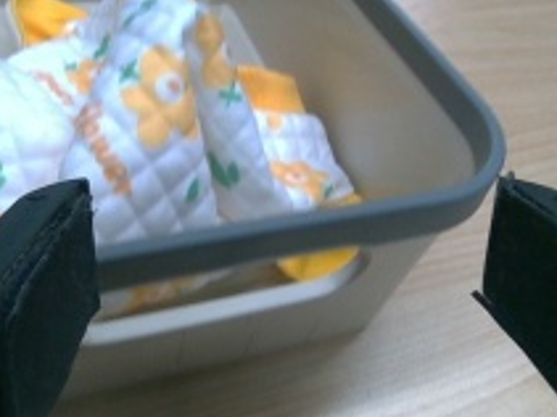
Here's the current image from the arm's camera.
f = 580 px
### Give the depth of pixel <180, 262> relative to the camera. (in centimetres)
13.1 cm

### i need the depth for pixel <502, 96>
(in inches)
14.2 in

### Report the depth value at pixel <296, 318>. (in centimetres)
18.6 cm

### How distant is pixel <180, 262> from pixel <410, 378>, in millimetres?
126 mm

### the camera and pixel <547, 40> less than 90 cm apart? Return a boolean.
True

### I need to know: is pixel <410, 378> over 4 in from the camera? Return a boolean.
True

